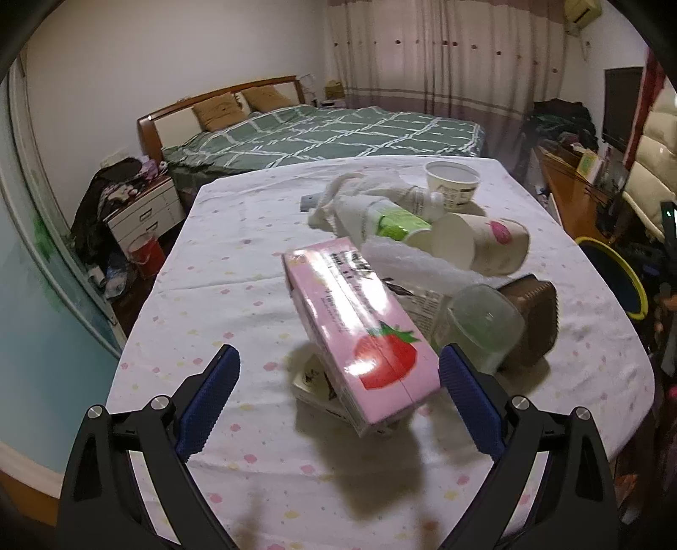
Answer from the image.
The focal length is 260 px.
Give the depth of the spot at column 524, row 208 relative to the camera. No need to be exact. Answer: Approx. 36 cm.
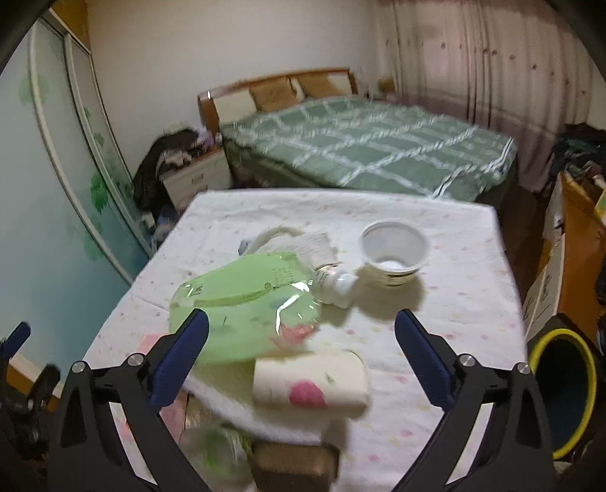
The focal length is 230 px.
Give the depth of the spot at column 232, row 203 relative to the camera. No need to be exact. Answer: Approx. 47 cm.
